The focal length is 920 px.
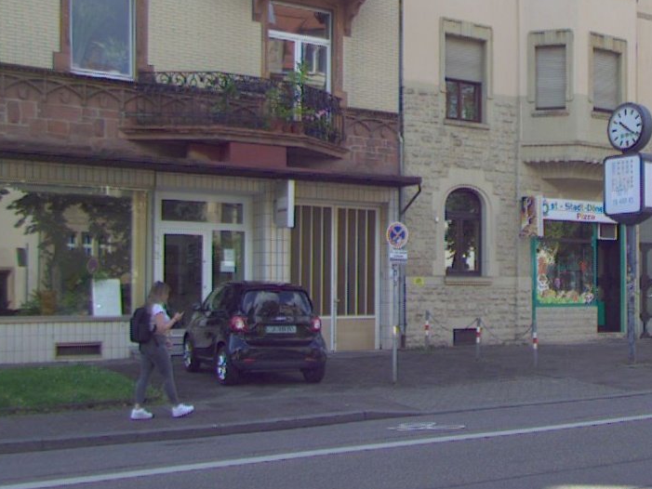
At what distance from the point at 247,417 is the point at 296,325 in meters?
3.30

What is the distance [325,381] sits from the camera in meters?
14.0

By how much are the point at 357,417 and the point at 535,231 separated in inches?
488

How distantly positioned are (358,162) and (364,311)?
10.4 feet

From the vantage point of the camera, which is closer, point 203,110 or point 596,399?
point 596,399

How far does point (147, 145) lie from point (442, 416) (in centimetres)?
921

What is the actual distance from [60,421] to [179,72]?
9.14 meters

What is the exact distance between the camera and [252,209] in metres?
19.3

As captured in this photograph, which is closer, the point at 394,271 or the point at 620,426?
the point at 620,426

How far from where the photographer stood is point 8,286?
22.0 m

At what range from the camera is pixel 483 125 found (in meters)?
21.7

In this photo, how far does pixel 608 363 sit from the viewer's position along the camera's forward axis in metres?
17.0

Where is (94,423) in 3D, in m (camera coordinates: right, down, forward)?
(-2.55, 1.93, 10.66)

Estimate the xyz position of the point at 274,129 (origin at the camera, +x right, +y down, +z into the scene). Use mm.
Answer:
(-947, -2141, 18124)

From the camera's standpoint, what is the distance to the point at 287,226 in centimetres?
1961

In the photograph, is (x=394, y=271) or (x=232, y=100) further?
(x=394, y=271)

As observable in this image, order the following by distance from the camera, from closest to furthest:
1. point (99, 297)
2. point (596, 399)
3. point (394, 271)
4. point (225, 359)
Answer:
point (596, 399)
point (225, 359)
point (99, 297)
point (394, 271)

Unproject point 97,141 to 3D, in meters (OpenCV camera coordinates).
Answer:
(-4.14, -1.81, 17.58)

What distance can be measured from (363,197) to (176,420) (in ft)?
33.9

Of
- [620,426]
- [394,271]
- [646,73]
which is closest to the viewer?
[620,426]

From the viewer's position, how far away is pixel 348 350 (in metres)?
18.6

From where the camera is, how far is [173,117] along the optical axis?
18235mm

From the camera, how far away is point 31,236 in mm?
22388
